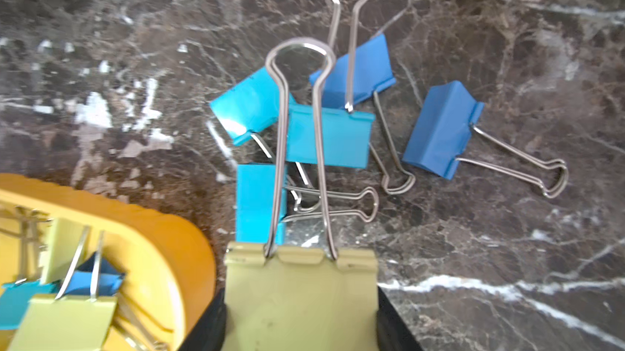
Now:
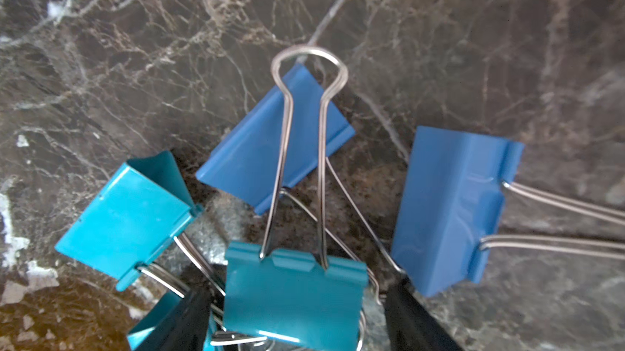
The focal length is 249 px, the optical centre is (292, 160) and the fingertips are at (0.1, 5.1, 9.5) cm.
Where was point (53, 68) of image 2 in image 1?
[221, 10]
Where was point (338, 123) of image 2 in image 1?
[389, 73]
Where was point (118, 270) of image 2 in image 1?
[238, 131]
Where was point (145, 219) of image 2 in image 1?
[267, 100]
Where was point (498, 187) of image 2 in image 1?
[468, 128]
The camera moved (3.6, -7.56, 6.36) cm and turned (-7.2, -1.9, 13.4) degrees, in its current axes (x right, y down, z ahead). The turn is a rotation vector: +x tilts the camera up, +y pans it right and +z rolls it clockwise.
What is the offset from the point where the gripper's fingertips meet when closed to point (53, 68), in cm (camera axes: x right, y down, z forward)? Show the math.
Match in image 1: (221, 10)
Lens distortion: small
With the camera's turn undone = (221, 10) rotated by (7.2, 1.9, -13.4) degrees = (185, -12)
Parallax in x = 185 - 53 = 132 px
Pixels from centre = 185 - 292 = -107 px
Depth = (focal length · move right - pixels from centre · move ahead) / parallax = (249 · 3.6 - (-107) · 6.36) / 132 = (896.4 - (-680.52)) / 132 = 1576.92 / 132 = 11.9 cm
Right of the camera ≈ -11.5 cm
Down from the camera ≈ -4.2 cm
Offset = (right, down, depth) - fingertips = (-11.5, -4.2, 11.9) - (0.1, 5.1, 9.5) = (-11.6, -9.3, 2.4) cm
Between the fingers? no
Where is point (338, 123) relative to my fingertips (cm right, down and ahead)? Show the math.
Match in image 1: (389, 73)
Lens distortion: small
With the camera's turn undone = (389, 73) rotated by (7.2, 1.9, -13.4) degrees = (376, 12)
Parallax in y = 12 - 123 = -111 px
Pixels from centre = 12 - 160 = -148 px
Depth = (focal length · move down - pixels from centre · move ahead) / parallax = (249 · (-7.56) - (-148) · 6.36) / (-111) = (-1882.44 - (-941.28)) / (-111) = -941.16 / (-111) = 8.5 cm
Right of the camera = (x - centre x) · depth / focal length = (338 - 292) · 8.5 / 249 = 1.6 cm
Down from the camera = (y - centre y) · depth / focal length = (123 - 160) · 8.5 / 249 = -1.3 cm
Offset = (right, down, depth) - fingertips = (1.6, -1.3, 8.5) - (0.1, 5.1, 9.5) = (1.5, -6.4, -1.0) cm
Between the fingers? no
